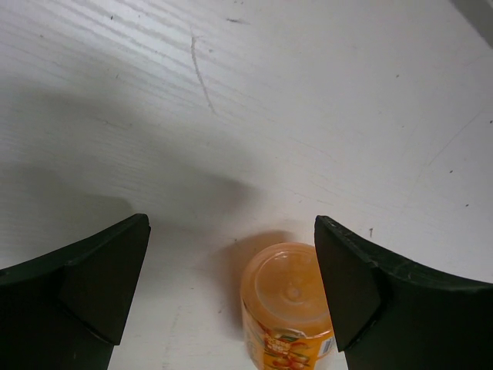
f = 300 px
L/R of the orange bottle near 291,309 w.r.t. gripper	right
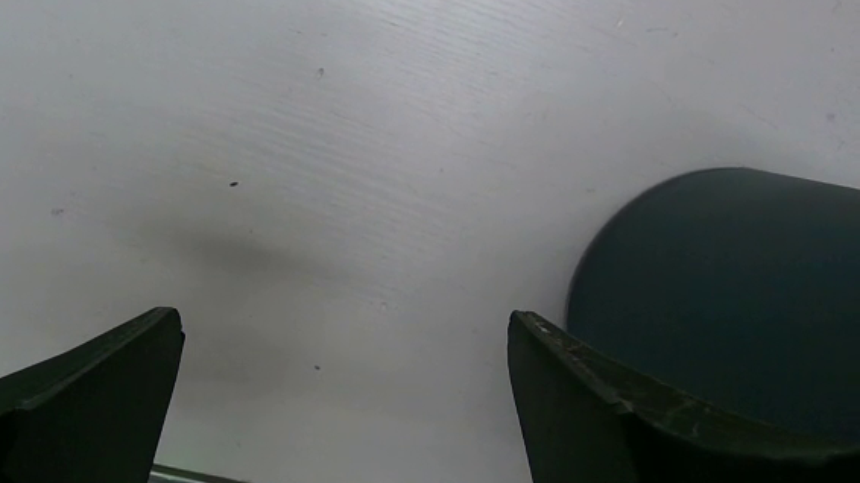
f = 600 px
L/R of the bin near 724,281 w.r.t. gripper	right
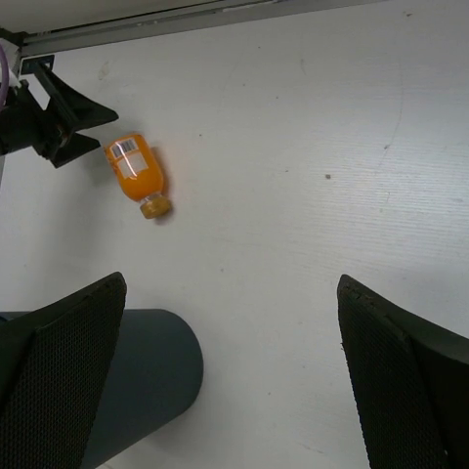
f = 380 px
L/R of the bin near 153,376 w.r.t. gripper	left
